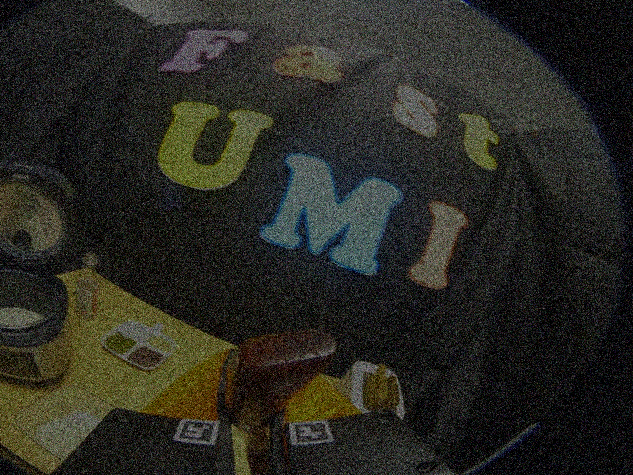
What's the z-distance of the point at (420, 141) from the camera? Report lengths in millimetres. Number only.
755
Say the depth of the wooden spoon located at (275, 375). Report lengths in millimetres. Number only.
66
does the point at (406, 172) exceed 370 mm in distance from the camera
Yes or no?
yes
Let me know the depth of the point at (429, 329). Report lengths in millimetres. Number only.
763
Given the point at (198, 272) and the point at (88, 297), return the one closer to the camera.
point at (88, 297)
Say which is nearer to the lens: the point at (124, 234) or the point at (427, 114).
point at (124, 234)
